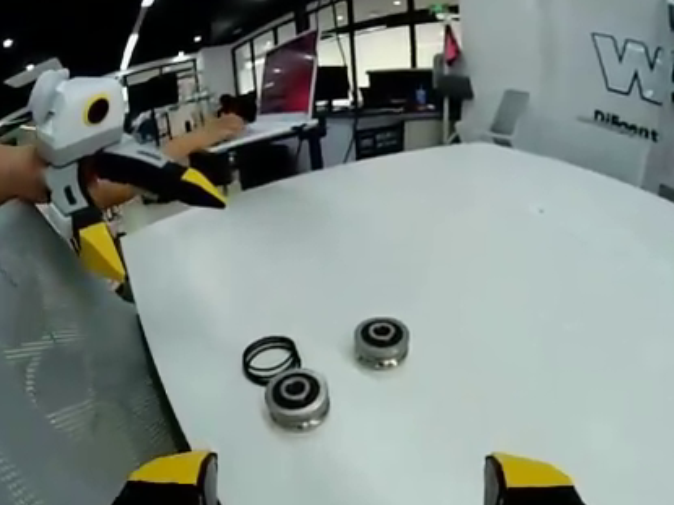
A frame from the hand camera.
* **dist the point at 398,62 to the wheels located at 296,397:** 161 in.
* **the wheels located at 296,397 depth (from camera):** 8 in.
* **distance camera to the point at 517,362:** 9 in.
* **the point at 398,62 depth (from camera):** 138 in.
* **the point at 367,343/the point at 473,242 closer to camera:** The point at 367,343.
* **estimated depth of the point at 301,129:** 30 in.
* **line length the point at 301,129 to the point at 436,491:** 29 in.
